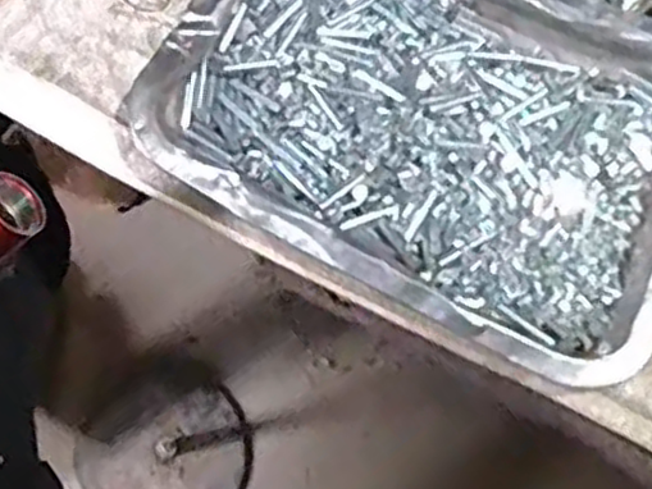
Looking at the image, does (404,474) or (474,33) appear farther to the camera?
(404,474)

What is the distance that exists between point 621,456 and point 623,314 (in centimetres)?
6.2

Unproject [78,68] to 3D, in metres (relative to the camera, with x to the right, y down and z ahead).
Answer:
(-0.125, -0.089, 0.425)

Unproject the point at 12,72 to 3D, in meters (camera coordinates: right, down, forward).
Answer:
(-0.154, -0.084, 0.410)

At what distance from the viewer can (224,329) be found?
0.99 m

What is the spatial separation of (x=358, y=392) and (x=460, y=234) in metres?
0.59

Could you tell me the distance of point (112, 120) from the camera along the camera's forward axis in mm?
416

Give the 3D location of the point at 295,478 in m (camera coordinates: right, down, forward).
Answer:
(-0.036, 0.247, 0.971)

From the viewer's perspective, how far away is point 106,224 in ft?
3.16

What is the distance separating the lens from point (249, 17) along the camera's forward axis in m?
0.44

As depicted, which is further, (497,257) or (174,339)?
(174,339)

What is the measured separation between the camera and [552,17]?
0.45 meters

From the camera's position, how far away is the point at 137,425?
954 mm

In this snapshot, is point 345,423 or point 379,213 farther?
point 345,423

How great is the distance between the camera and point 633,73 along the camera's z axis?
1.503ft

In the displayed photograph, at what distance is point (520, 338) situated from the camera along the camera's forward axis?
398 mm

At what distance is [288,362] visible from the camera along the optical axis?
0.98 m

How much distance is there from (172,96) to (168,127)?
17mm

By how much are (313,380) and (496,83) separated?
0.58 metres

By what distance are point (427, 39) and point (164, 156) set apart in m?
0.15

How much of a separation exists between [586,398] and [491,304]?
57mm
